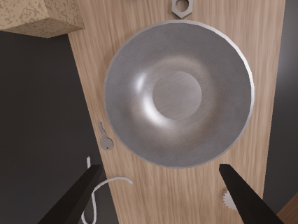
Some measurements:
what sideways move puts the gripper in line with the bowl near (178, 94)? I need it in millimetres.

right: 27 millimeters

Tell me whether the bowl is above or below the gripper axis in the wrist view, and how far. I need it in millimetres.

up: 12 millimeters

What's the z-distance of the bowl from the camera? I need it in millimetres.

261 millimeters

